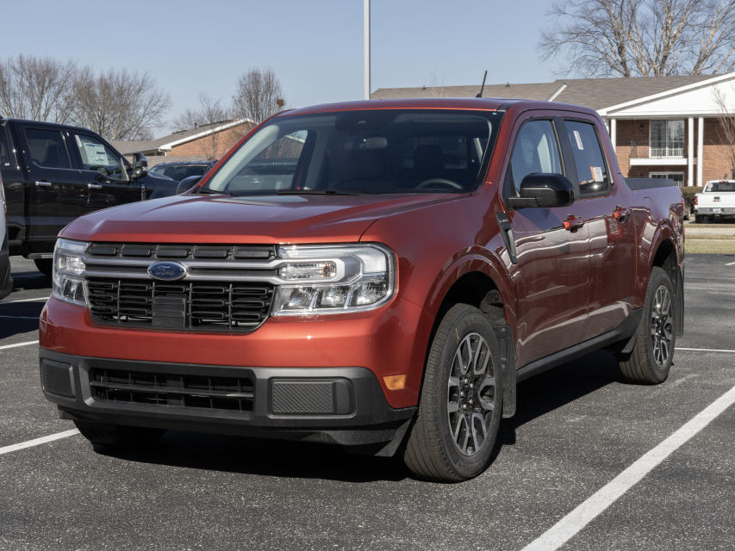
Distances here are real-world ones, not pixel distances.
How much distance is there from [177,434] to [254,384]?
1.86 metres

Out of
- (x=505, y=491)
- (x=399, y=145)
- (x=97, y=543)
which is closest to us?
(x=97, y=543)

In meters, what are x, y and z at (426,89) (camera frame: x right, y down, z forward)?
(3.44, -10.91, 61.71)

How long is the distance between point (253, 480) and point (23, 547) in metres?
1.22

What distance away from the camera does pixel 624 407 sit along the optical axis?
678cm

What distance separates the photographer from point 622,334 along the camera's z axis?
6.97 meters

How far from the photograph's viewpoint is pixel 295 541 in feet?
13.5

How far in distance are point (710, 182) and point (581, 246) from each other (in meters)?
39.6

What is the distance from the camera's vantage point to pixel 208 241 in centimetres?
445

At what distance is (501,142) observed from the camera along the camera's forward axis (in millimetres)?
5665

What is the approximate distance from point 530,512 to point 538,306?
1448 mm

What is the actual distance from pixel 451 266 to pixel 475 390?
69 centimetres

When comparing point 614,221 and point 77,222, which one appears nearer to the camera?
point 77,222

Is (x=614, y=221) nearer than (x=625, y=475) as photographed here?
No

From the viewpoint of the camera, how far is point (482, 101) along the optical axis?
6134 millimetres

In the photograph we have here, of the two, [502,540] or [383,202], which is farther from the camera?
[383,202]

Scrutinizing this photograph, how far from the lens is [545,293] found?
572cm

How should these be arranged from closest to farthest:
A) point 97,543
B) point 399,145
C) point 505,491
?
1. point 97,543
2. point 505,491
3. point 399,145

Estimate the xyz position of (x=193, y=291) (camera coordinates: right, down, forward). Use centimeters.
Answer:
(-74, 7, 449)

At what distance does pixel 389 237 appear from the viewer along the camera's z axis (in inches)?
176

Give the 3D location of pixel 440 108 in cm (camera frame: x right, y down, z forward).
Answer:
(42, -96, 600)

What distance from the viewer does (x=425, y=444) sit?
4.69m

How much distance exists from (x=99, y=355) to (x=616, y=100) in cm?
5199
